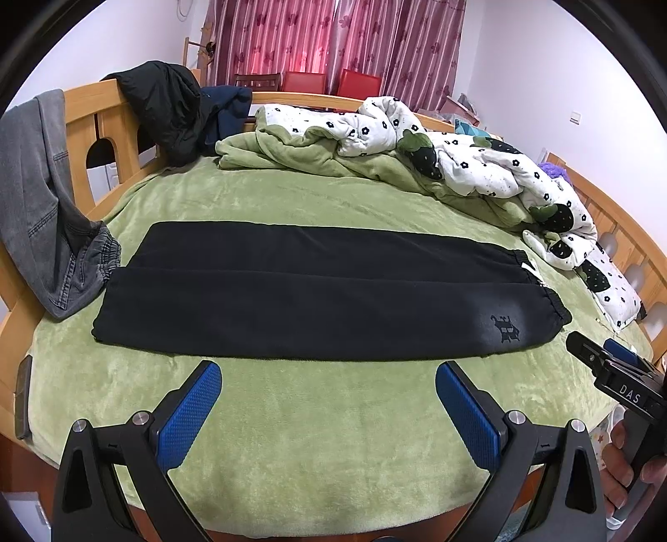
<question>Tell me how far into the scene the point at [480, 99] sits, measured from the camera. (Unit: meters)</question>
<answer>~1.622 meters</answer>
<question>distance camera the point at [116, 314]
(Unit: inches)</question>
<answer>~11.4 inches</answer>
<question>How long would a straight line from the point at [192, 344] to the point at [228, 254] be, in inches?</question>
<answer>~7.5 inches</answer>
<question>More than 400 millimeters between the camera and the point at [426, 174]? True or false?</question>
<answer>true</answer>
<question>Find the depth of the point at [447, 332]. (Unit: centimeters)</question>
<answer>~35.9 centimeters</answer>
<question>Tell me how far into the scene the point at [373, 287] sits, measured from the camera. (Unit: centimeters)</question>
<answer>~38.7 centimeters</answer>
